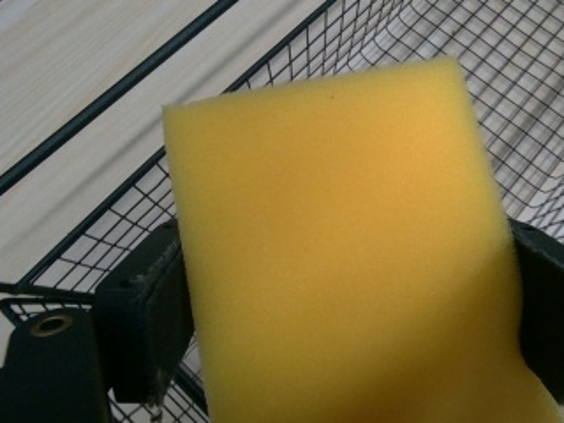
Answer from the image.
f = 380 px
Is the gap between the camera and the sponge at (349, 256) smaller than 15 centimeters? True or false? True
